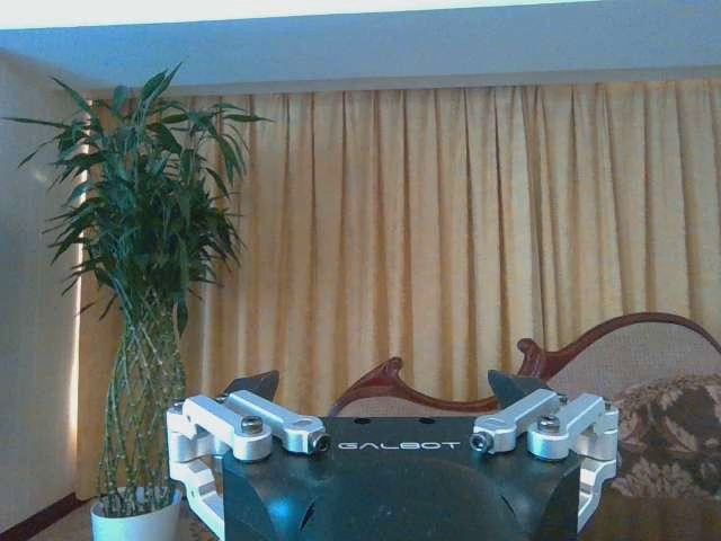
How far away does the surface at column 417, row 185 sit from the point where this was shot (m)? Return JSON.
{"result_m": 2.49}
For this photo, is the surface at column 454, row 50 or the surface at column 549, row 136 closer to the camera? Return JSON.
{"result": "surface at column 454, row 50"}
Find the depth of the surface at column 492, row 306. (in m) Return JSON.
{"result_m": 2.38}
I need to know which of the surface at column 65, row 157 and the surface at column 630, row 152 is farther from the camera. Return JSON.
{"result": "surface at column 630, row 152"}
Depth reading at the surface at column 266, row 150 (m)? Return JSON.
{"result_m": 2.56}
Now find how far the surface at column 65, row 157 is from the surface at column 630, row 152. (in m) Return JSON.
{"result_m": 2.92}
